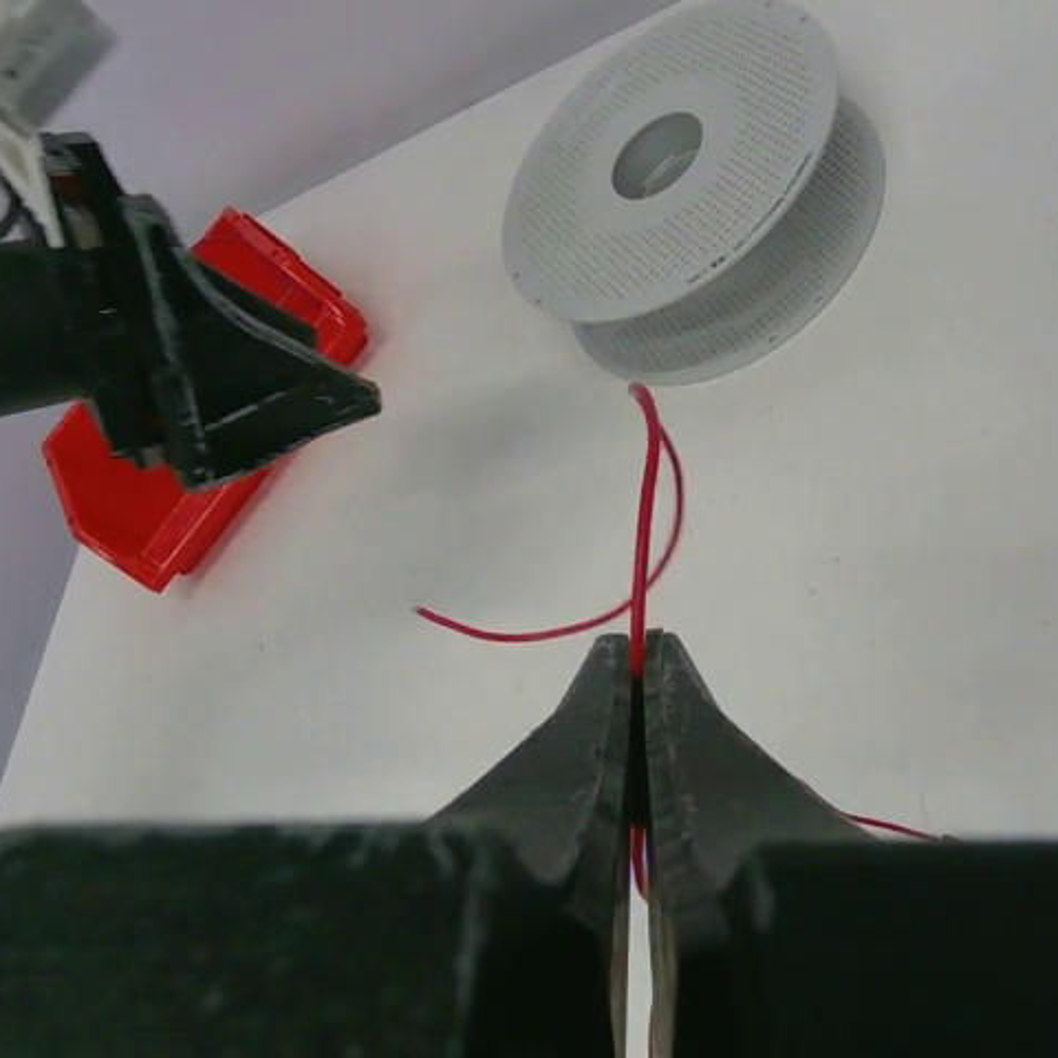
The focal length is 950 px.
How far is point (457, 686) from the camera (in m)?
0.51
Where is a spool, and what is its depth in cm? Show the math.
Pixel: (702, 177)
Edges: (574, 323), (834, 63)
Apparent size = √((834 - 574)² + (323 - 63)²) = 368 px
Real size ≈ 17.1 cm
Distance from the camera = focal length · real size / apparent size = 950 · 17.1 / 368 = 44.1 cm
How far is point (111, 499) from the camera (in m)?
0.70
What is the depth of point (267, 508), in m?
0.68
